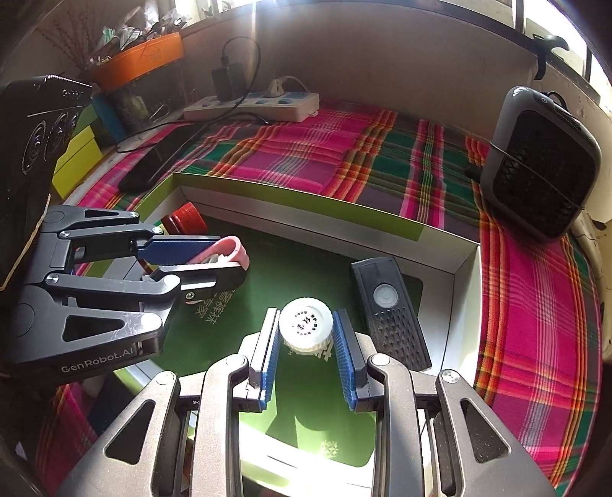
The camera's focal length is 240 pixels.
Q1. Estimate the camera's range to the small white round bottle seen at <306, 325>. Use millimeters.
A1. 109 mm

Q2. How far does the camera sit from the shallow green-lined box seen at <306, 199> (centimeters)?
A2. 14.2 cm

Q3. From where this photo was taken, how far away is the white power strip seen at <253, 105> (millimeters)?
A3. 291 mm

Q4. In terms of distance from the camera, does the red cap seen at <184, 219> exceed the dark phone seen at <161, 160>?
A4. No

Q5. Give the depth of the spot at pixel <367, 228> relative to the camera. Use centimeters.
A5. 13.8 cm

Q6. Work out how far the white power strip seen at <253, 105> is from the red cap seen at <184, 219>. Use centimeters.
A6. 24.8 cm

